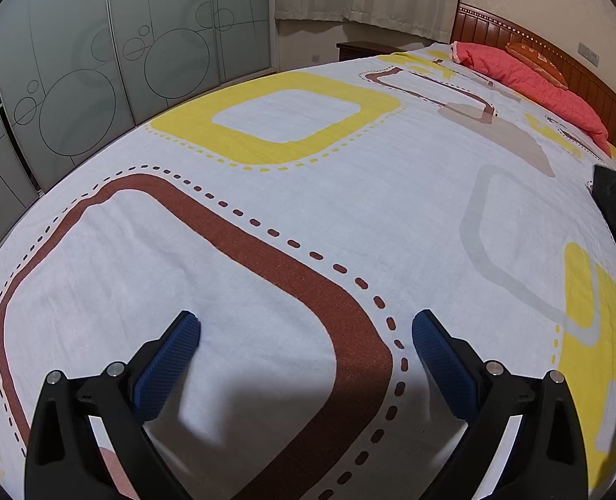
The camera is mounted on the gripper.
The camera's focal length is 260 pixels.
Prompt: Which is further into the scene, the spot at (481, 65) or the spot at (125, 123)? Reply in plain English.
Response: My answer is the spot at (125, 123).

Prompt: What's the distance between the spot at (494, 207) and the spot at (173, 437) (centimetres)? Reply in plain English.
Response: Estimated: 24.1 cm.

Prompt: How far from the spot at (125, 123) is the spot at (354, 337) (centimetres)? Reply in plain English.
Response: I'd say 169.1 cm.

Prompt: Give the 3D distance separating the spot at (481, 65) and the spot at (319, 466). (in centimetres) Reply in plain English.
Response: Roughly 127.0 cm in a straight line.

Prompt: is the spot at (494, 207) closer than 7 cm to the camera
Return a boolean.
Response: False

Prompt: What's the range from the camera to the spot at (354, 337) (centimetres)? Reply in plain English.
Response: Somewhere near 10.6 cm.

